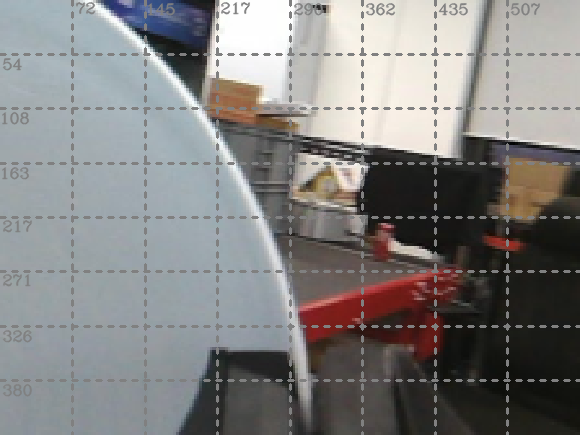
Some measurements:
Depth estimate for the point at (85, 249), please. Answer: 151 millimetres, roughly.
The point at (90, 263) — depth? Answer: About 151 millimetres.
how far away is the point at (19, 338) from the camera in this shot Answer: 159 millimetres, roughly.
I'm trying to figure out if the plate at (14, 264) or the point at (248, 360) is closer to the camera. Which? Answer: The point at (248, 360), it seems.
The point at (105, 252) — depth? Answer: About 149 millimetres.
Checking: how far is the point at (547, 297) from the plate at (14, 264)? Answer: Straight line: 2104 millimetres.
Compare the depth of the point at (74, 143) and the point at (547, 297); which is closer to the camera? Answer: The nearer one is the point at (74, 143).
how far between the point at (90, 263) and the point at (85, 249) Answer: 3 millimetres or so.
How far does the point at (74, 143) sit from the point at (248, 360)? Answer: I'd say 66 millimetres.
